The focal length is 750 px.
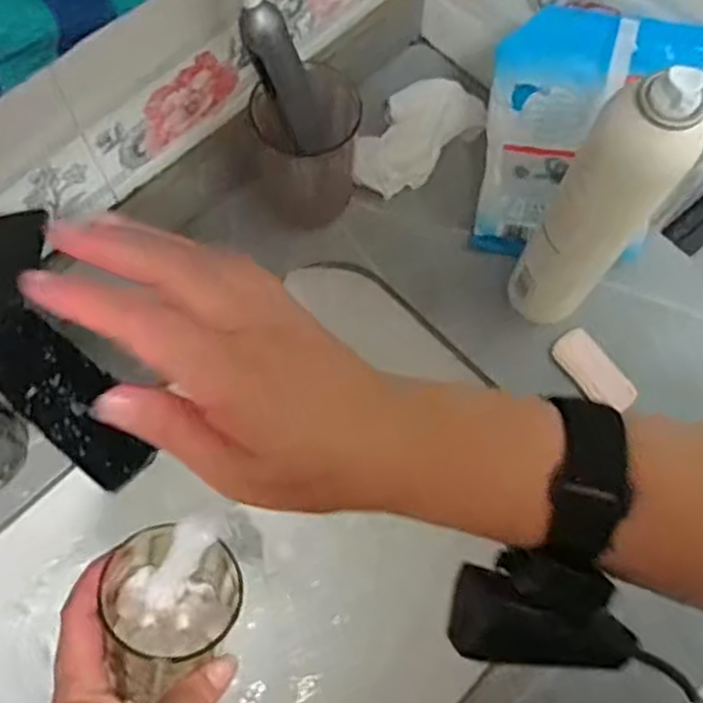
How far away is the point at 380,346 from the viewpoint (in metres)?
0.56

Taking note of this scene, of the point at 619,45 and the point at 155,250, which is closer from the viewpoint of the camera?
the point at 155,250

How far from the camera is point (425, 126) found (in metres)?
0.57

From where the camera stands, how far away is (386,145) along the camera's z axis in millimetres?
561

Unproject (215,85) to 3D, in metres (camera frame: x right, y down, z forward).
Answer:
(-0.090, -0.175, 0.495)

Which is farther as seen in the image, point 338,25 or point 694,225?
point 694,225

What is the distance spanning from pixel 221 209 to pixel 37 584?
31.6 centimetres

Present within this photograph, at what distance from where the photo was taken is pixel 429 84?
572 millimetres

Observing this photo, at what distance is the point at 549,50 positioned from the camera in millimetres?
460

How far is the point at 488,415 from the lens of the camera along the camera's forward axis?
297 millimetres

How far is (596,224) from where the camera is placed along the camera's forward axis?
0.43 m

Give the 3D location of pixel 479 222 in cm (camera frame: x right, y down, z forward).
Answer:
(9.5, -9.5, 55.3)

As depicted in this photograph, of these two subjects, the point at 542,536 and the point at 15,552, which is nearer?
the point at 542,536

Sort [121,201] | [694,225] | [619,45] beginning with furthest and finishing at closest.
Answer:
[694,225], [121,201], [619,45]

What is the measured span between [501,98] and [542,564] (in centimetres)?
32.2

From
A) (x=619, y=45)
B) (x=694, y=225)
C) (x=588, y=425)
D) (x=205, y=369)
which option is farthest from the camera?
(x=694, y=225)

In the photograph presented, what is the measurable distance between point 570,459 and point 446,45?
431 mm

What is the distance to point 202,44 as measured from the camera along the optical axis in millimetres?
455

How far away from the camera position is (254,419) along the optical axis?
0.27 meters

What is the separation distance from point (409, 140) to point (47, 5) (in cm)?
39.3

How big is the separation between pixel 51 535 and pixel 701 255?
694 mm

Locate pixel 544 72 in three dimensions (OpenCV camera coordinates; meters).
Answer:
(0.120, -0.174, 0.468)
